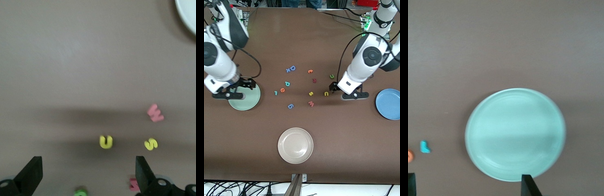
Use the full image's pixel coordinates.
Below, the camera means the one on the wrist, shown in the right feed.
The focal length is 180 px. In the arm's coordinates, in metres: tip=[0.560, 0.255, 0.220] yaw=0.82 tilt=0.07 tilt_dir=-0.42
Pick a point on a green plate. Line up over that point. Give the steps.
Green plate: pixel (514, 134)
Going straight down, the gripper lands at: (473, 124)
Gap right in the image ≈ 0.087 m
Gap up in the image ≈ -0.028 m
Image right, in the arm's axes = (cos(yaw), sin(yaw)) = (cos(0.82), sin(0.82)) = (0.682, 0.731)
Image up, in the arm's axes = (-sin(yaw), cos(yaw)) = (-0.731, 0.682)
Move = gap right × image right + gap up × image up = 0.087 × (0.682, 0.731) + (-0.028) × (-0.731, 0.682) = (0.080, 0.045) m
Target = tip + move = (0.560, 0.255) + (0.080, 0.045) = (0.640, 0.300) m
Distance to move = √(0.080² + 0.045²) = 0.092 m
Lined up before the move (within 0.02 m)? 0.092 ≥ 0.02, so no
